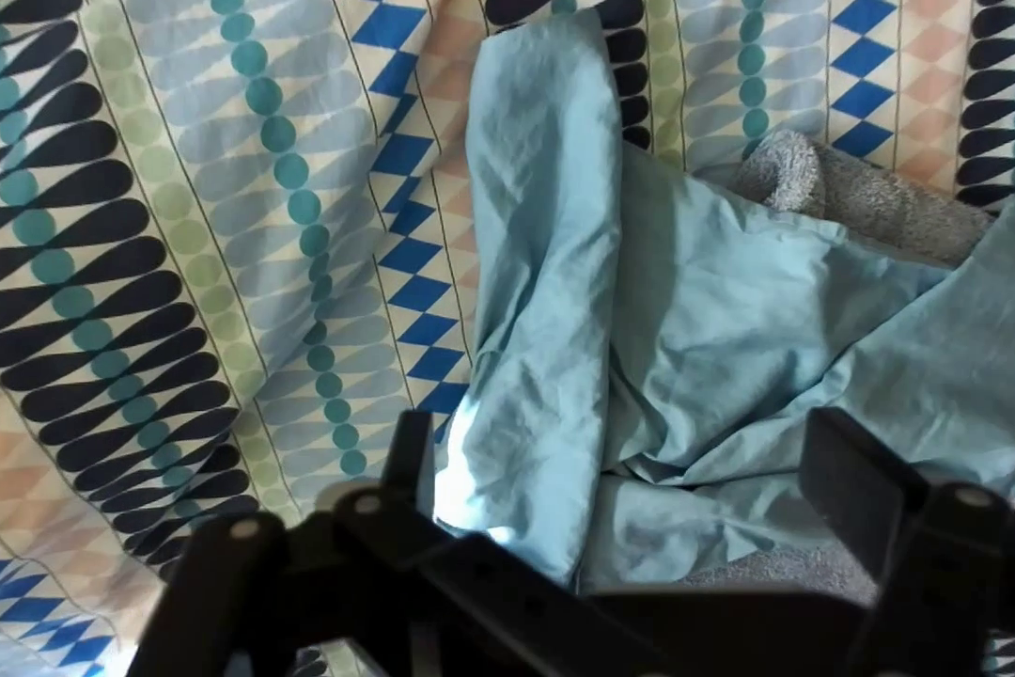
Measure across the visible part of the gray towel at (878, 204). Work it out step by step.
Real size ≈ 15.6 cm
Edges: (748, 157), (978, 241)
Size in pixels = √((978 − 748)² + (241 − 157)²) = 245 px
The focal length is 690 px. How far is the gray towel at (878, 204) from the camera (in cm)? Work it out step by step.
Depth = focal length × real size ÷ size in pixels = 690 × 15.6 ÷ 245 = 43.9 cm
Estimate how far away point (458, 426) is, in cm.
45.4
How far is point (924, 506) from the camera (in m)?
0.115
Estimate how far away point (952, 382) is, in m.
0.447
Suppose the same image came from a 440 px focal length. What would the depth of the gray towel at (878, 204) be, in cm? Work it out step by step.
Depth = focal length × real size ÷ size in pixels = 440 × 15.6 ÷ 245 = 28.0 cm
